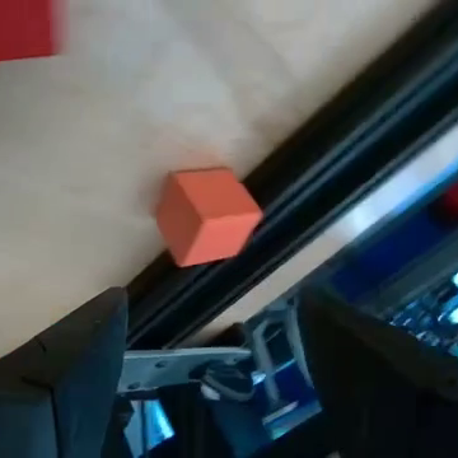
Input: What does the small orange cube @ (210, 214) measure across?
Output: Probably around 0.045 meters.
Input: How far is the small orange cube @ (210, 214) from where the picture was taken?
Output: 0.166 meters from the camera.
